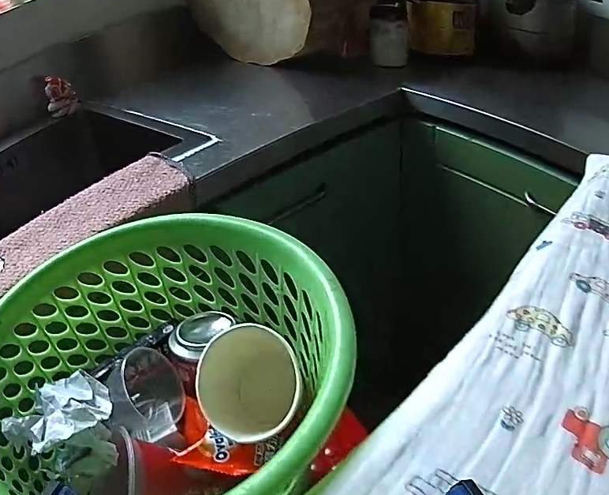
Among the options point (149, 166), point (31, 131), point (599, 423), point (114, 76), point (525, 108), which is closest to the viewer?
point (599, 423)

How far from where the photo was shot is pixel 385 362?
952 mm

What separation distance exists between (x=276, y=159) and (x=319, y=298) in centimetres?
29.5

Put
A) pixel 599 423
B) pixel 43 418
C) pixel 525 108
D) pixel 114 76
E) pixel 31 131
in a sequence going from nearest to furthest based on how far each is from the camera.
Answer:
pixel 599 423 → pixel 43 418 → pixel 525 108 → pixel 31 131 → pixel 114 76

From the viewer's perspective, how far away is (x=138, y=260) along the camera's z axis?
385 mm

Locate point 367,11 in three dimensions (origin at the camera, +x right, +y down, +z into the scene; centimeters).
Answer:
(10.1, -36.8, 68.4)

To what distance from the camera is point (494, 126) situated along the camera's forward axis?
0.607m

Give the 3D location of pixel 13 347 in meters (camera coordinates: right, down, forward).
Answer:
(-0.221, 0.068, 0.317)

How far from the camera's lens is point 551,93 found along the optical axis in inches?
26.86

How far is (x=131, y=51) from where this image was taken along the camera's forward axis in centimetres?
87.4

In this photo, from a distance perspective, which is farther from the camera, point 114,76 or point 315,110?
point 114,76

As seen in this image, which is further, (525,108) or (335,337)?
(525,108)

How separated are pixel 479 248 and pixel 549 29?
462 millimetres

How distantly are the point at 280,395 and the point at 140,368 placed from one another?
0.389ft

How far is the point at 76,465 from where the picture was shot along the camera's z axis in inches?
11.10

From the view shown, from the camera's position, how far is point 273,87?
2.352 ft

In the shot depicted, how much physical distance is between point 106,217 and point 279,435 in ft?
0.917

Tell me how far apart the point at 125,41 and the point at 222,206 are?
551mm

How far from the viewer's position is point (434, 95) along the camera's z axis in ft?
2.162

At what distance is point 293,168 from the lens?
59.6 centimetres

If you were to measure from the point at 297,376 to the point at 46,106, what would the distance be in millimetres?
762

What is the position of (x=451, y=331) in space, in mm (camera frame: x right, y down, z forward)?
(266, 141, 837)

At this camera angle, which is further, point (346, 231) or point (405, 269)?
point (405, 269)
